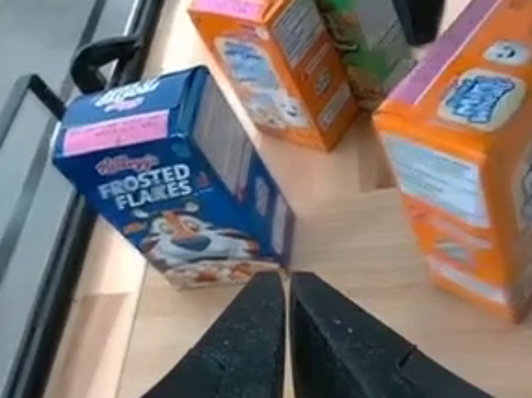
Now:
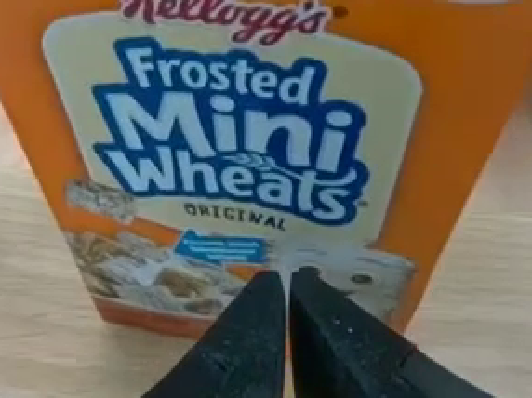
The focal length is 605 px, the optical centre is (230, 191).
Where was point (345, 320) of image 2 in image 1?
on the gripper
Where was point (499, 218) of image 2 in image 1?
out of view
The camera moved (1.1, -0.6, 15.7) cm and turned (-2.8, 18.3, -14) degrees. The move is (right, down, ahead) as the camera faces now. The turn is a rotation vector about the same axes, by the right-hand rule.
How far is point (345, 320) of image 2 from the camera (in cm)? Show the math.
In image 1: it moves with the camera, so can't triangulate
Depth by eye ≈ 8.3 cm
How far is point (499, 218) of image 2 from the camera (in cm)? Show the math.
In image 1: out of view, so can't triangulate
Depth by eye ≈ 17.2 cm
